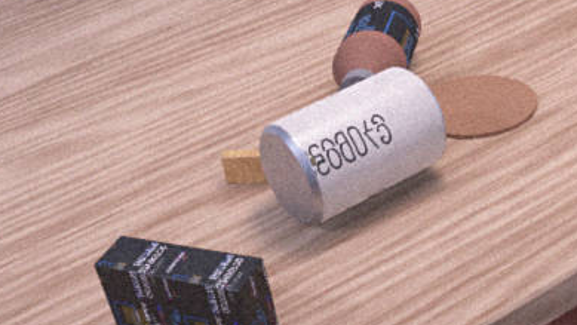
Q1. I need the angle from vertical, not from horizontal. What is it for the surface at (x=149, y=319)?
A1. about 0 degrees

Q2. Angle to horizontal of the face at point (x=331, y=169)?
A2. about 68 degrees

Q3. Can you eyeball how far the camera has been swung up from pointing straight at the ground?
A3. about 59 degrees

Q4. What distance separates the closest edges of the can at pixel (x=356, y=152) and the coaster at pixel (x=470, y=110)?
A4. about 29 mm

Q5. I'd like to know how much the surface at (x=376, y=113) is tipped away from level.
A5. about 37 degrees

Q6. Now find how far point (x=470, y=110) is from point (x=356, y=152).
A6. about 157 mm

